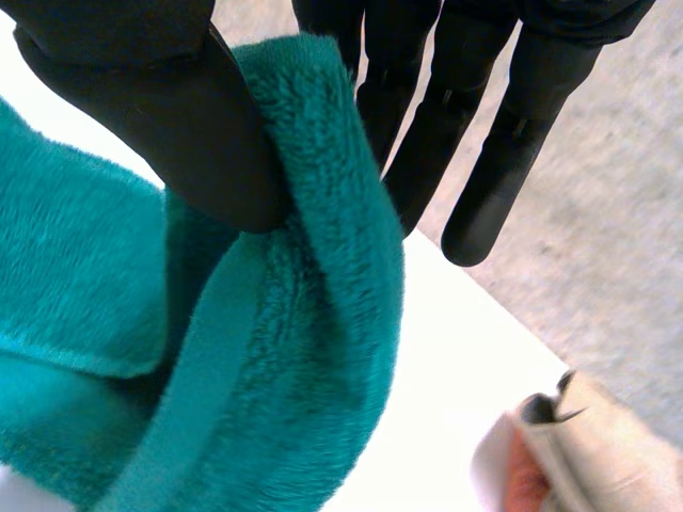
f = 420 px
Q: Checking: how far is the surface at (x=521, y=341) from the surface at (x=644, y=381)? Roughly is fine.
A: 18 centimeters.
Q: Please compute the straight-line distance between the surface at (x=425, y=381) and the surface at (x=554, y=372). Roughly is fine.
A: 31 centimeters.
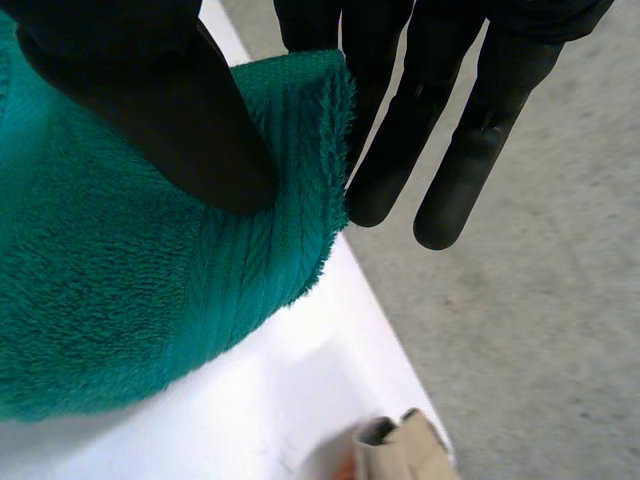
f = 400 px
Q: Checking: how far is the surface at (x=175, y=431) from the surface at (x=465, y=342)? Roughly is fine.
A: 51 centimeters.
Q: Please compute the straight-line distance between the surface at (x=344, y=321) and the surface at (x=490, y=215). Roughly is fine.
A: 28 centimeters.
